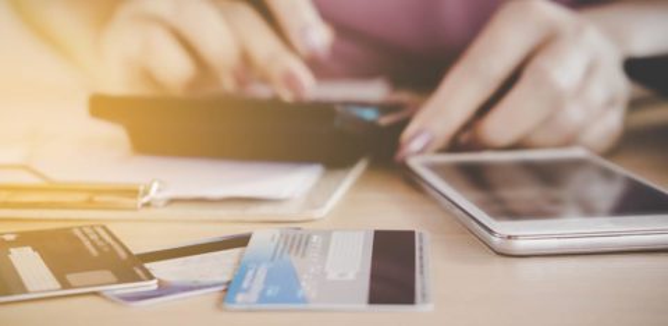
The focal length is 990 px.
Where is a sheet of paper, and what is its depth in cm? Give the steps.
Position in the image: (171, 172)
Edge pixels: (32, 158), (313, 183)
Size in the image = sqrt((313 - 32)**2 + (183 - 158)**2) = 282 px
Real size ~ 10.6 cm
Depth = focal length * real size / size in the image = 990 * 10.6 / 282 = 37.2 cm
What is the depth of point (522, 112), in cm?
39.2
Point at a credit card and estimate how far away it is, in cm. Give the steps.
Position in the image: (333, 270)
Edge pixels: (235, 275), (427, 268)
Size in the image = sqrt((427 - 235)**2 + (275 - 268)**2) = 192 px
Real size ~ 5.5 cm
Depth = focal length * real size / size in the image = 990 * 5.5 / 192 = 28.4 cm
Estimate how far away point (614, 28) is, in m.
0.475
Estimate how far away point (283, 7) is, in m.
0.454
